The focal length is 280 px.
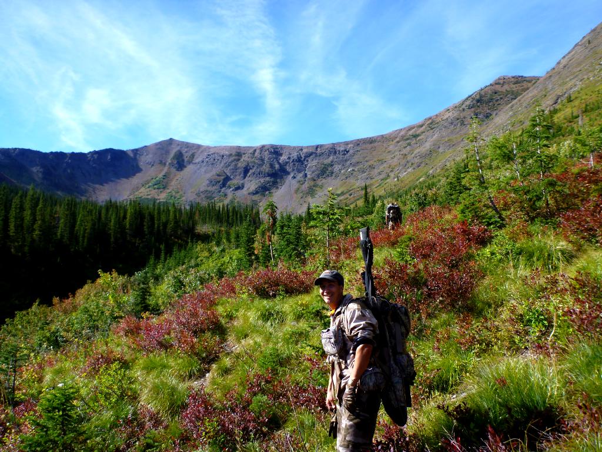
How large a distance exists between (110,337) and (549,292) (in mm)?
12377

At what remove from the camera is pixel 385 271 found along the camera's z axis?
721cm

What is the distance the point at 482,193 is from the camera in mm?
9484

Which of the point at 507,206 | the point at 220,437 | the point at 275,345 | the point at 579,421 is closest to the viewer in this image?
the point at 579,421

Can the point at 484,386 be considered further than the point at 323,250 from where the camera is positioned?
No

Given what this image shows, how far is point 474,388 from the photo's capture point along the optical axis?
11.7 ft

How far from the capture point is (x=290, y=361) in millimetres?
6195

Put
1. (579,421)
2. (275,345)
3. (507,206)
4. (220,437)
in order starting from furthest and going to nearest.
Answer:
(507,206), (275,345), (220,437), (579,421)

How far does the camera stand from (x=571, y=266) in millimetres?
5250

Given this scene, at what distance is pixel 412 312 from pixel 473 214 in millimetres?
4885

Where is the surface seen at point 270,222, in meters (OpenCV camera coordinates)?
(-1.92, -0.21, 17.98)

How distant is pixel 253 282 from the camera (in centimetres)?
1062

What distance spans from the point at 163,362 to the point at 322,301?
4.41m

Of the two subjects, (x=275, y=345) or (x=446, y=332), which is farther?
(x=275, y=345)

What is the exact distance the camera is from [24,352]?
9.52 m

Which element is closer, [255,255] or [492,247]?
[492,247]

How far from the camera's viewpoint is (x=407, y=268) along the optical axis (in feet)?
22.7

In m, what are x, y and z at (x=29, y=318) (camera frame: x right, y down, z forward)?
(-22.28, 7.59, 23.22)

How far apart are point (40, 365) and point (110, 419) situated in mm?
6022

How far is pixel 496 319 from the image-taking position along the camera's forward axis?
193 inches

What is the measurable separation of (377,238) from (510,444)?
32.1ft

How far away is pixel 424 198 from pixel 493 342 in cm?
2203

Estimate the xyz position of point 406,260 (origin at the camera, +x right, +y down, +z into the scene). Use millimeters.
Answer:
(2861, 933, 7684)
